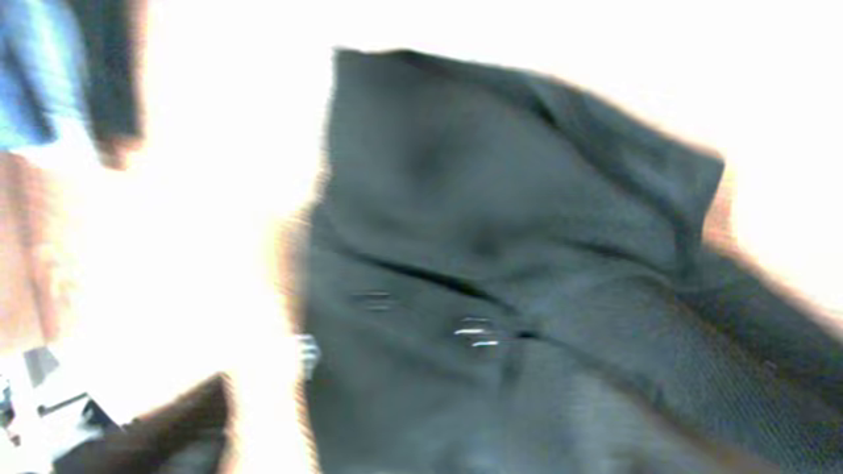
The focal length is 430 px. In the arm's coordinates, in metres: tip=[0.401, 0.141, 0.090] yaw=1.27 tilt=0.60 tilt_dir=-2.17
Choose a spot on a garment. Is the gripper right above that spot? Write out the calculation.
Garment: at (551, 342)
Going straight down, the gripper lands at: (547, 273)
Error right in the picture ≈ 0.004 m
Error up in the picture ≈ -0.027 m
Picture right, in the arm's axes = (cos(yaw), sin(yaw)) = (cos(1.27), sin(1.27)) = (0.296, 0.955)
Picture up, in the arm's axes = (-sin(yaw), cos(yaw)) = (-0.955, 0.296)
Move = error right × picture right + error up × picture up = 0.004 × (0.296, 0.955) + (-0.027) × (-0.955, 0.296) = (0.027, -0.004) m
Target = tip + move = (0.401, 0.141) + (0.027, -0.004) = (0.428, 0.137) m
Length of the move = √(0.027² + (-0.004)²) = 0.027 m
Lined up (within 0.02 m)? 0.027 ≥ 0.02, so no
